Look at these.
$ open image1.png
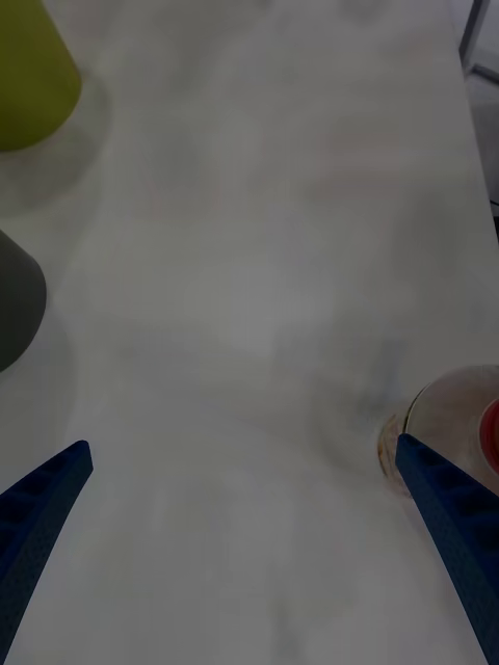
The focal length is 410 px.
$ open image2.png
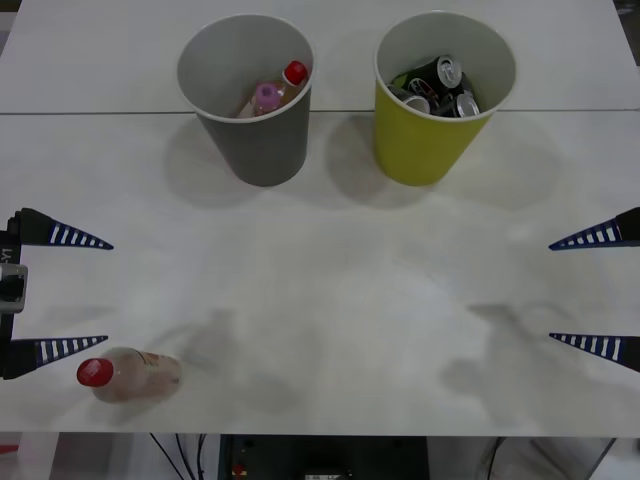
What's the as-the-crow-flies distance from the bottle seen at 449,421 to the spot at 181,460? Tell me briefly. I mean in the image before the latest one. That's roughly 0.240 meters.
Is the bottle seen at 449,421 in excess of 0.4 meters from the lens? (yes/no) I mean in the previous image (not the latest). No
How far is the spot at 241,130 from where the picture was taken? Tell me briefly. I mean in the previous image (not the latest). The camera is 0.431 meters from the spot at 241,130.
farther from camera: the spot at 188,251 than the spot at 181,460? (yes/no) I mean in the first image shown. Yes
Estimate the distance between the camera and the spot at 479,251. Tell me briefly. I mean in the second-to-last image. That's 0.343 meters.
